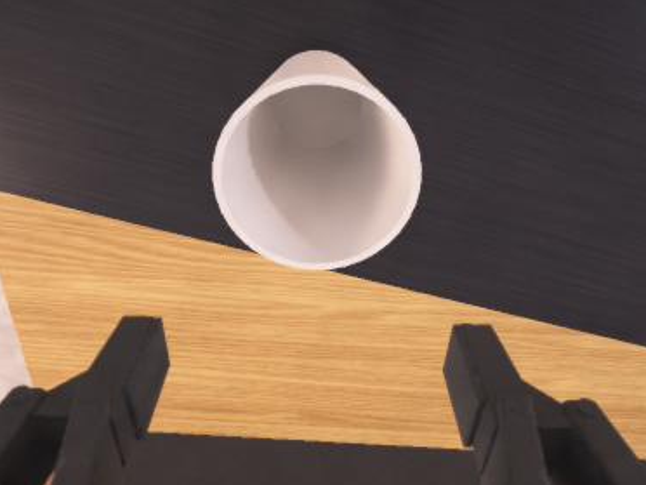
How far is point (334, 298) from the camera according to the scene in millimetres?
350

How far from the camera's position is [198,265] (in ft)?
1.099

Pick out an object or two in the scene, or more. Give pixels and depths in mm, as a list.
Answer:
- cup [316, 166]: 275 mm

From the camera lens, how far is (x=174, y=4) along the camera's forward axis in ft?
0.846

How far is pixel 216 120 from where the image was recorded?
287mm

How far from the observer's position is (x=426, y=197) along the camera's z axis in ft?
1.024

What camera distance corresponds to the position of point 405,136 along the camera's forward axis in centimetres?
18.3

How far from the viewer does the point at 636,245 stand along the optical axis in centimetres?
33.1

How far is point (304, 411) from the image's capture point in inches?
16.00
